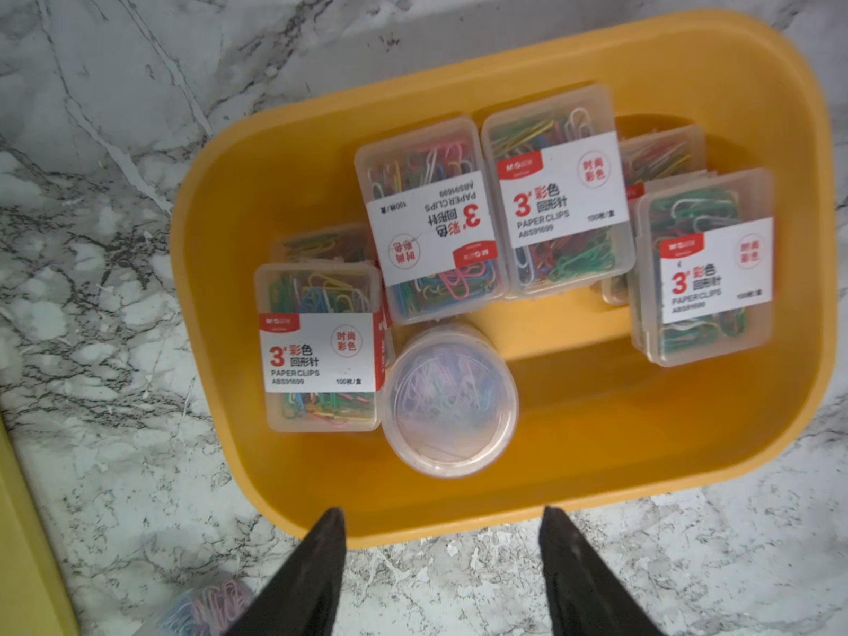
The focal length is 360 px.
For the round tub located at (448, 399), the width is 5.8 centimeters.
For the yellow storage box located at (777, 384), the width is 16.3 centimeters.
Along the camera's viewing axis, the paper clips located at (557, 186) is 13.5 centimeters out.
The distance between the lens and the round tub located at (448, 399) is 14.9 centimeters.
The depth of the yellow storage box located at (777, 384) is 14.6 centimeters.
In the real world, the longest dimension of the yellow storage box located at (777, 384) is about 23.2 centimeters.
